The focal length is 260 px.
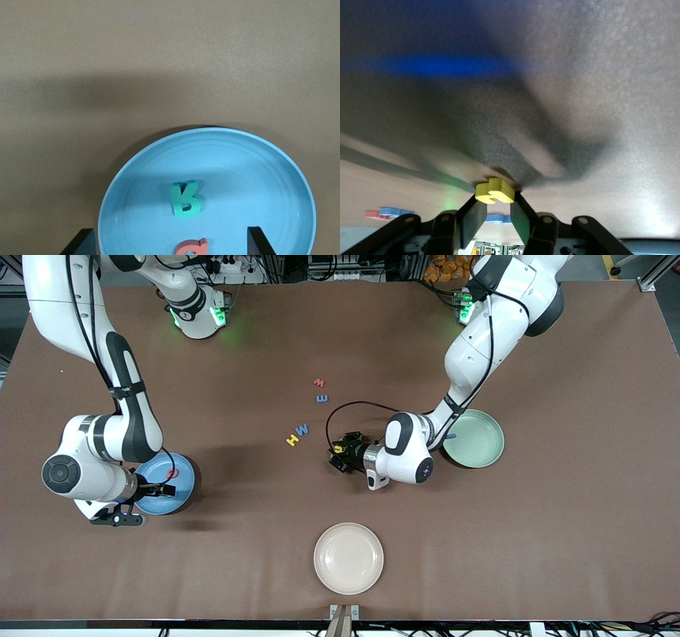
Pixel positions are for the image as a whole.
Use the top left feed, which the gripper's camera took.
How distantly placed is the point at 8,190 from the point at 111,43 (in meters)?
0.17

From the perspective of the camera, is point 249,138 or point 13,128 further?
point 13,128

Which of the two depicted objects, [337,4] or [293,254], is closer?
[337,4]

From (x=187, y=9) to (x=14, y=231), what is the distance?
10.33 inches

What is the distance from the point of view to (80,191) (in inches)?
9.75

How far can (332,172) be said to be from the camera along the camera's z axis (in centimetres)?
23.9

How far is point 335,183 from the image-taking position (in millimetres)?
241

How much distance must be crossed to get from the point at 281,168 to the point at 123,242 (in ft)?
0.53

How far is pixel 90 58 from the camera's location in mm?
227

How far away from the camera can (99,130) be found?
237mm

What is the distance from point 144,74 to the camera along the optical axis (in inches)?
8.97

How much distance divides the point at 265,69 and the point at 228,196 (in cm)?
12.2

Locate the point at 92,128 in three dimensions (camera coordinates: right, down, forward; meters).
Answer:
(-0.069, 0.001, 0.237)

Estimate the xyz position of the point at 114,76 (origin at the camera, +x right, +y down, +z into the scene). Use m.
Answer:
(-0.048, -0.044, 0.229)

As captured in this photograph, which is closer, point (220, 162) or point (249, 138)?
point (249, 138)

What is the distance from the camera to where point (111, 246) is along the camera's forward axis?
0.776 ft

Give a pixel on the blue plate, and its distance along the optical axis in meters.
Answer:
[267,175], 0.232 meters

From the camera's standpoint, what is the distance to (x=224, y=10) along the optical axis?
0.22 m
